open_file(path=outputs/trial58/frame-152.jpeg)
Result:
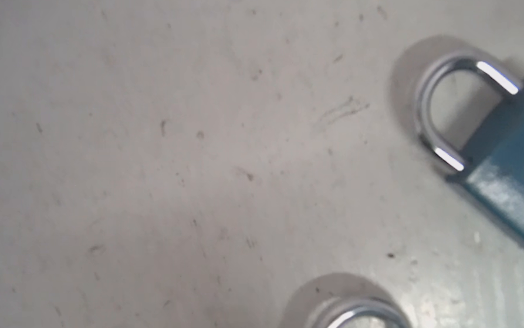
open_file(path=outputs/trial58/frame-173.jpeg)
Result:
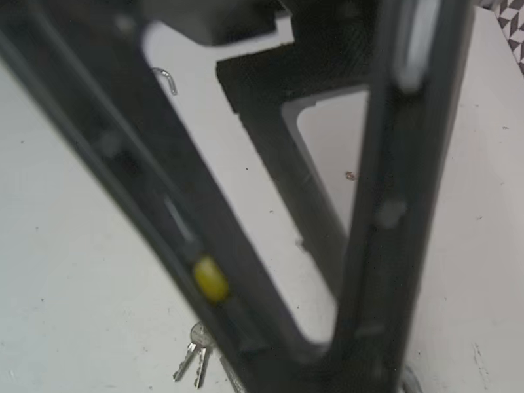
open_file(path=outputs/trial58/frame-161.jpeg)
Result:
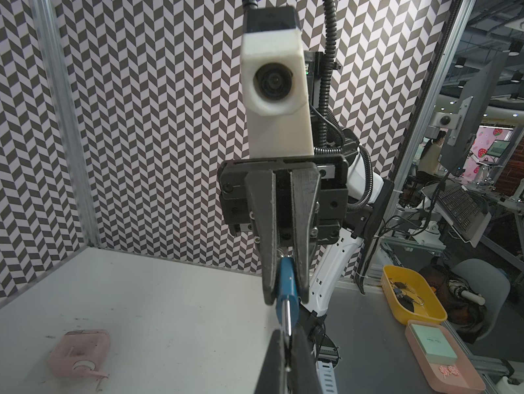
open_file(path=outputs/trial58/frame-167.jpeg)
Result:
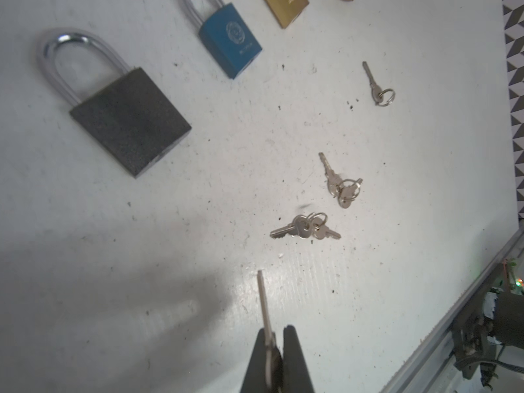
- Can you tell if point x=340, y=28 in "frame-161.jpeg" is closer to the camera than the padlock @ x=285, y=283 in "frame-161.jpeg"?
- no
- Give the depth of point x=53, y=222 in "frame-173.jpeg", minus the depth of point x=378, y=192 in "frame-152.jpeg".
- 0.238 metres
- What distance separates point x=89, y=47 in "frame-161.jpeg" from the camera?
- 0.666 metres
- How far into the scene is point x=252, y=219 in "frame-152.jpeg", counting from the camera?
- 0.087 metres
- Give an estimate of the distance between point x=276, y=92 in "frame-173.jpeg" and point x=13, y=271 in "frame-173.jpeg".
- 0.253 metres
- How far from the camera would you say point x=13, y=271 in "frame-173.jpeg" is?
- 0.305 metres
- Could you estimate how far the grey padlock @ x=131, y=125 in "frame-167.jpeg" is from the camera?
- 0.092 metres
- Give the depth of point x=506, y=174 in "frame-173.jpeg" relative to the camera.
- 0.493 metres
